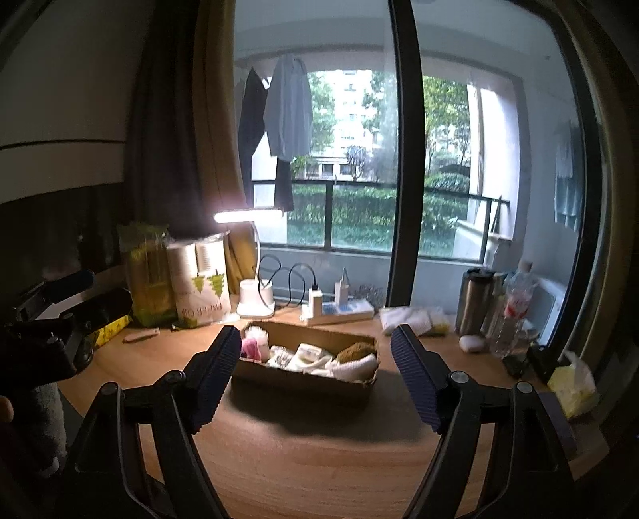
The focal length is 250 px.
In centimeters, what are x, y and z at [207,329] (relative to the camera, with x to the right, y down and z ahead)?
(-27.2, 17.3, 55.9)

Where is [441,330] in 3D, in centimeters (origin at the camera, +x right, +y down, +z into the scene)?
(31.4, 17.4, 53.8)

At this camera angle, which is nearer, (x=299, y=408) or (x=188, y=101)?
(x=299, y=408)

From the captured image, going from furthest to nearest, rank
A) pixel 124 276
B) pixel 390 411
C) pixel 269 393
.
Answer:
1. pixel 124 276
2. pixel 269 393
3. pixel 390 411

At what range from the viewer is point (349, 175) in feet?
2.454

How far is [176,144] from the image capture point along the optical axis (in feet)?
1.851

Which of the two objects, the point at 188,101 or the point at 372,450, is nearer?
the point at 372,450

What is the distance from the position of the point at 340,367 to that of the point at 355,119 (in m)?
0.711

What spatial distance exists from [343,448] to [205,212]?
641 mm

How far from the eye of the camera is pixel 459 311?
55.1 cm

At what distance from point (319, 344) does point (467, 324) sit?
37.5 cm

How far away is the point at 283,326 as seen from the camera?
19.34 inches

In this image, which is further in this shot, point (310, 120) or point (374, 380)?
point (310, 120)

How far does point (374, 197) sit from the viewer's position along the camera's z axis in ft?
2.437

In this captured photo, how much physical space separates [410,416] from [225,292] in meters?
0.505

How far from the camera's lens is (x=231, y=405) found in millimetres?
346

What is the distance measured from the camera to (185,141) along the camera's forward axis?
0.557 metres

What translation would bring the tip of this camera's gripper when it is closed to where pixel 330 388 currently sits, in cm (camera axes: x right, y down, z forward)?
(2.3, 16.4, 22.0)

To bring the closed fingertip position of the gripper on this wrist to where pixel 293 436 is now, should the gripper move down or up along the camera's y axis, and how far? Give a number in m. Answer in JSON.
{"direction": "down", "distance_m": 0.226}

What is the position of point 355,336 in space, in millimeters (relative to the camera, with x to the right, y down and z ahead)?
(78, 147, 457)

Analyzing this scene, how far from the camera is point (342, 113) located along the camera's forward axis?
69.8 cm

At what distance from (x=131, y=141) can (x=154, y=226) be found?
1.045 ft

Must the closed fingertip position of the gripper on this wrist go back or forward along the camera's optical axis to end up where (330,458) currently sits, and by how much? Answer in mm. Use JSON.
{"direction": "forward", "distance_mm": 130}

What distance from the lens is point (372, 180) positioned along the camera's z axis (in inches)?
28.76

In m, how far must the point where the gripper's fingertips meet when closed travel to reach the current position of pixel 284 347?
0.400

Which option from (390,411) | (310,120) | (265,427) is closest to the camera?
(265,427)

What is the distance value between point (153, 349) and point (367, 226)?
700 millimetres
